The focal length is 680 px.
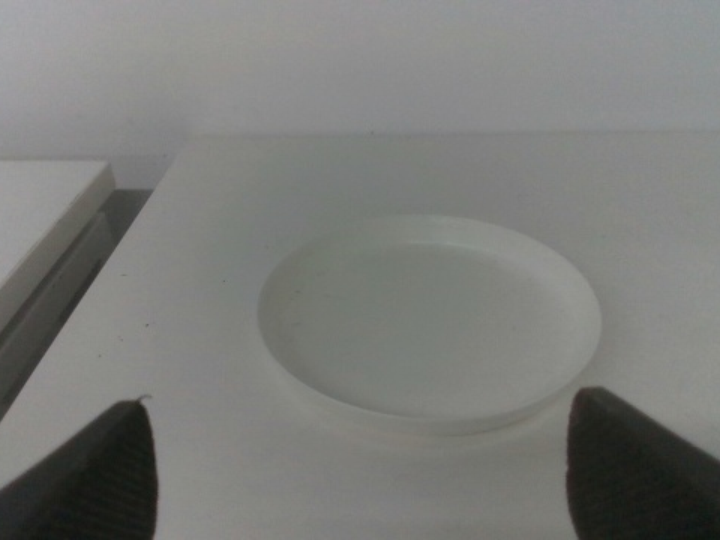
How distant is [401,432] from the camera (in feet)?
1.035

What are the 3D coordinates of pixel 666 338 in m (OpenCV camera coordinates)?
(0.164, 0.037, 0.372)

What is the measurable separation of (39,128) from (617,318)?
0.522 m

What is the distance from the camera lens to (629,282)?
1.362ft

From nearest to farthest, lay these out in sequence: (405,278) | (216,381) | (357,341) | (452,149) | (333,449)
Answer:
1. (333,449)
2. (216,381)
3. (357,341)
4. (405,278)
5. (452,149)

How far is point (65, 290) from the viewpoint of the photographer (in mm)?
482

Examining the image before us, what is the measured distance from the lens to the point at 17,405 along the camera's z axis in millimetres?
342

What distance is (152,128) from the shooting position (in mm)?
618

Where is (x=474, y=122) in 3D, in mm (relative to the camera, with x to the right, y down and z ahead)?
(101, -130, 603)

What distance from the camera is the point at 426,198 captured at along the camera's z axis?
51.2 centimetres

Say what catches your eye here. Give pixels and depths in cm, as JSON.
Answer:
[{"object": "white bowl", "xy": [429, 324], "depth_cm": 38.4}]

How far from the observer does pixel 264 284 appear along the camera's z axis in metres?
0.394

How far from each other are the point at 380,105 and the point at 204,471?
0.386m

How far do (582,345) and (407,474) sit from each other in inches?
4.74

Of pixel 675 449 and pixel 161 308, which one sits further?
pixel 161 308

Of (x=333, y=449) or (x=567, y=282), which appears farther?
(x=567, y=282)

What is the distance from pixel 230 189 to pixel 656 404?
34.5cm

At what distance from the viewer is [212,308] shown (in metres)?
0.403
